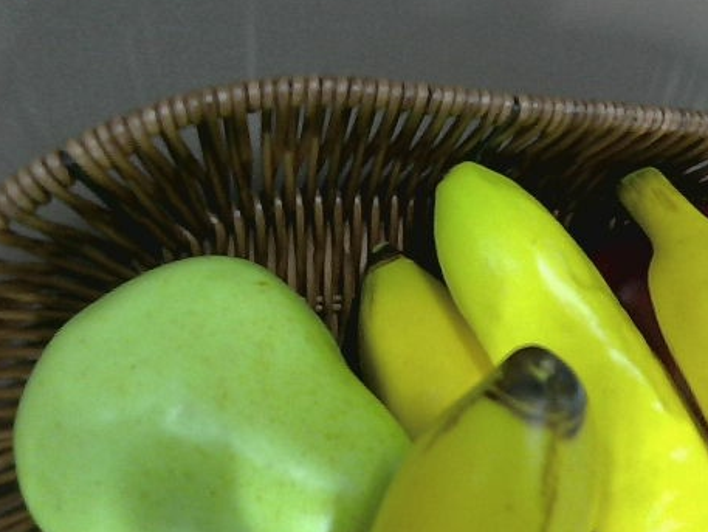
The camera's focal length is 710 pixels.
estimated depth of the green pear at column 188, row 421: 0.145 m.
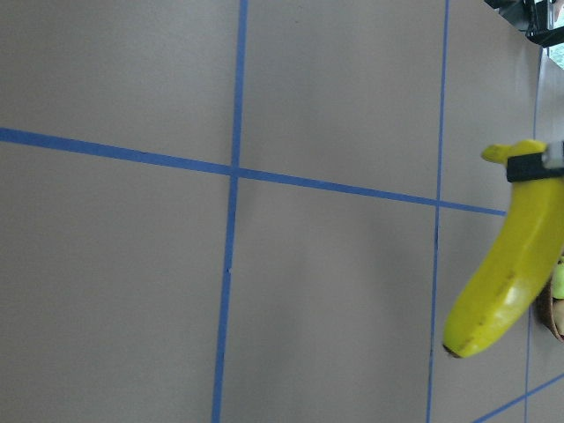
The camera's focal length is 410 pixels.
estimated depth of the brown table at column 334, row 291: 0.517 m.
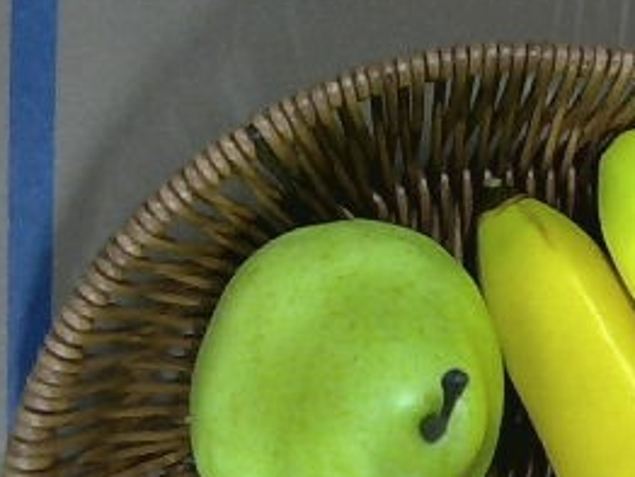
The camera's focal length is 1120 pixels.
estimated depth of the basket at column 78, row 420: 0.266 m.
